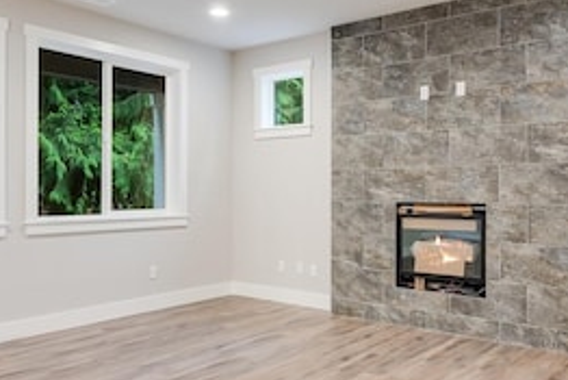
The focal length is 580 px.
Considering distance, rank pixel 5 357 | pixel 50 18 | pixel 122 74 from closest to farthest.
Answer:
pixel 5 357 → pixel 50 18 → pixel 122 74

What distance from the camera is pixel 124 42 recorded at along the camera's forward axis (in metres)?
5.50

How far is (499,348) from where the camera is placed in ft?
14.5

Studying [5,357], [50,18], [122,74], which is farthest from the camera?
[122,74]

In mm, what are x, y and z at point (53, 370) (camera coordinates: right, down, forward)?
(-1518, 1186, 3804)

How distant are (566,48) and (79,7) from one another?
3975 mm

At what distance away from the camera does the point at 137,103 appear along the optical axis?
5938 mm

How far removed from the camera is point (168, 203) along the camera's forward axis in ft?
20.1

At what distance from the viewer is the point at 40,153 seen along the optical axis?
494cm

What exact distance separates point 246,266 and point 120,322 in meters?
1.72

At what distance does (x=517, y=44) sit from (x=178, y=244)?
3672 millimetres

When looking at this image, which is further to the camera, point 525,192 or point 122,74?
point 122,74

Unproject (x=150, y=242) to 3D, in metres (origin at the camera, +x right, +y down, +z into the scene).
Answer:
(-1.31, 0.52, 5.72)

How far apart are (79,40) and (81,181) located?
1246 millimetres

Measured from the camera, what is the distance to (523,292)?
4.47 meters

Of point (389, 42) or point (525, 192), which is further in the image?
point (389, 42)

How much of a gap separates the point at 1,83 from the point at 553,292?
4.54 m

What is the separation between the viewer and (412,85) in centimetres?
514

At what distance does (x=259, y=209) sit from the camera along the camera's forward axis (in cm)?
639

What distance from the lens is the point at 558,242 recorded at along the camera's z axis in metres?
4.33

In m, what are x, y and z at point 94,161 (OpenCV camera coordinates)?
(-1.77, -0.26, 5.45)

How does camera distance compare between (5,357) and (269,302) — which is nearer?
(5,357)

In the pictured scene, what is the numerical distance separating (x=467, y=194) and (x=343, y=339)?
157 cm
